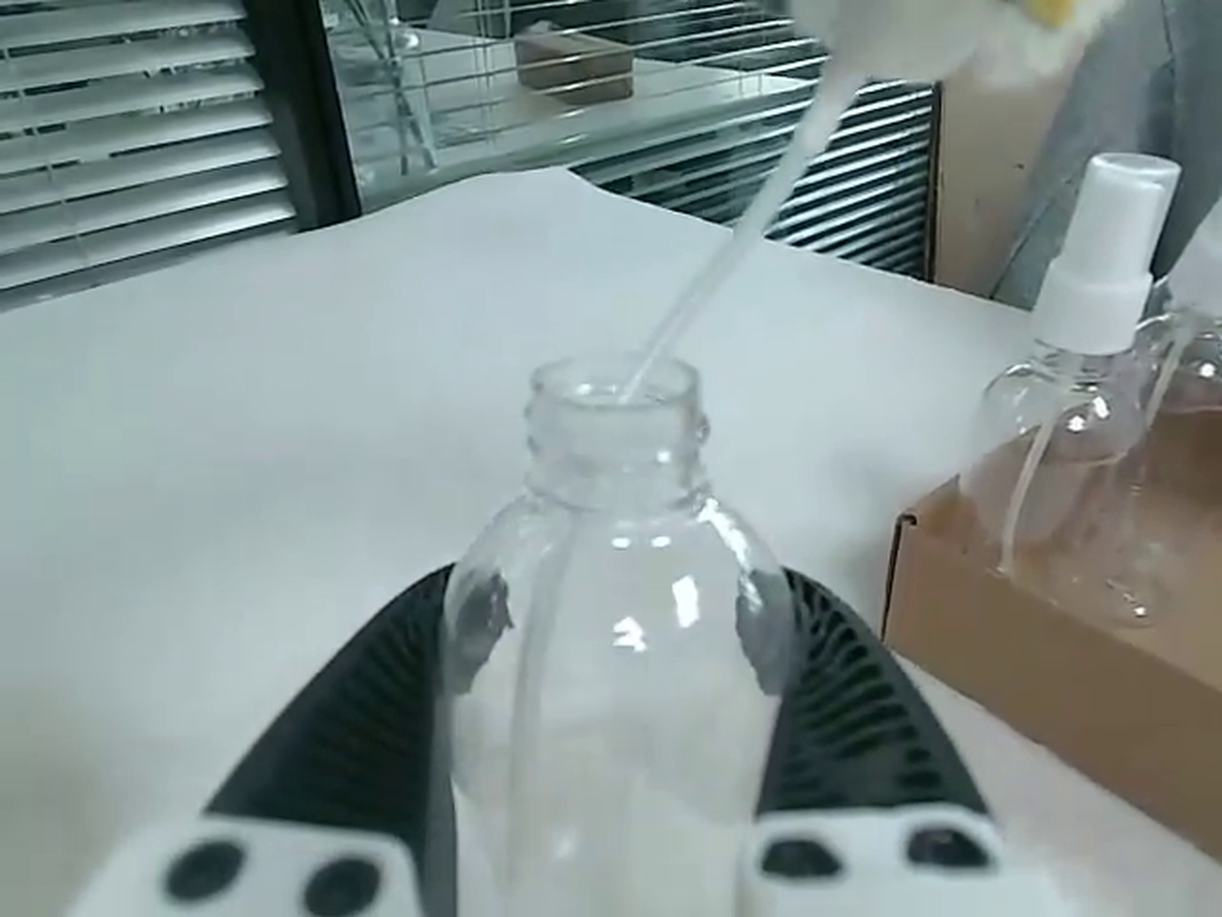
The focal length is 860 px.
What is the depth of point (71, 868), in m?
0.22
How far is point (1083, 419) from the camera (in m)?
0.22
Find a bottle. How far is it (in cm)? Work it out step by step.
Location: (621, 640)
Opposite edges: (443, 636), (797, 636)
Size in the image = 797 - 443 = 354 px
Real size ≈ 4.7 cm
Depth = focal length * real size / size in the image = 860 * 4.7 / 354 = 11.4 cm
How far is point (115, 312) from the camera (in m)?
0.51
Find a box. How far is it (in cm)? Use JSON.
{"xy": [1121, 702], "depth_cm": 21.8}
